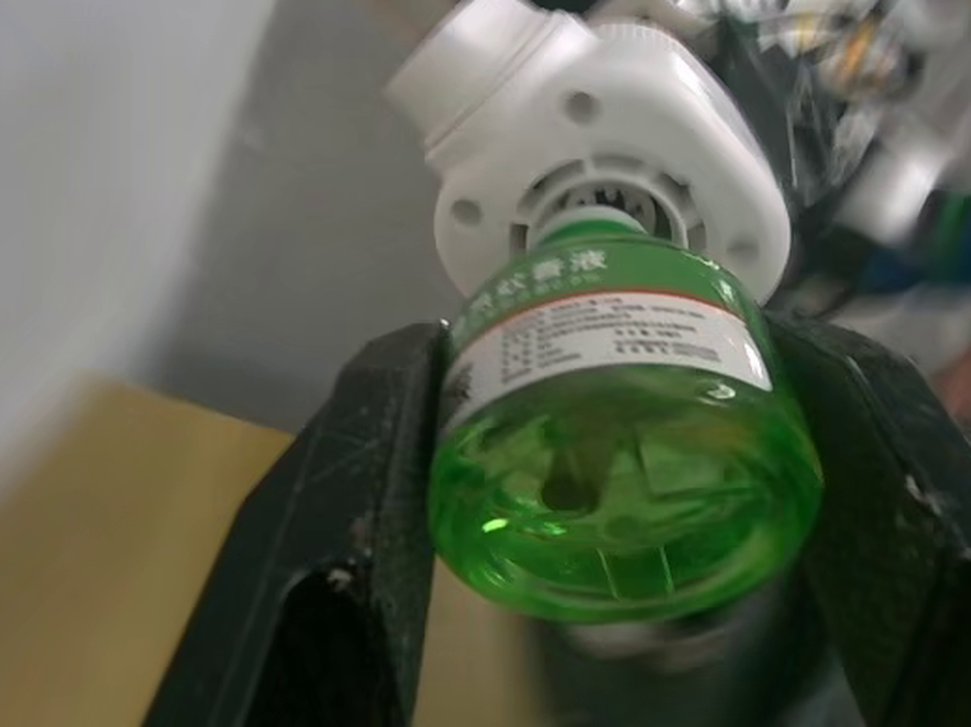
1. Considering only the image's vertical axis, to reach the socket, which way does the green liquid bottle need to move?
up
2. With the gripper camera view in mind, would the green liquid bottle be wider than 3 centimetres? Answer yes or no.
yes
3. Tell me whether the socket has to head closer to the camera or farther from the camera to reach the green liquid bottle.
closer
